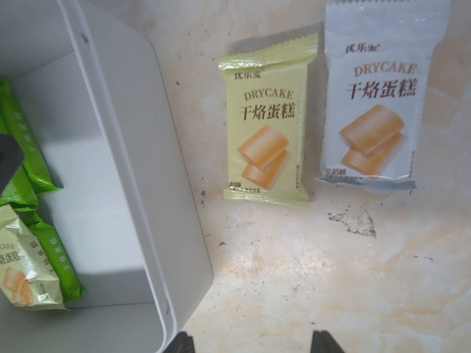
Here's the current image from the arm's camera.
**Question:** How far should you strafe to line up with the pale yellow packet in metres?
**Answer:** right 0.006 metres

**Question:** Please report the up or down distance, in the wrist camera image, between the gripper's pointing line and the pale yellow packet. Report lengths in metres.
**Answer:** up 0.063 metres

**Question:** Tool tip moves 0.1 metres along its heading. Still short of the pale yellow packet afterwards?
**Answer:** nope

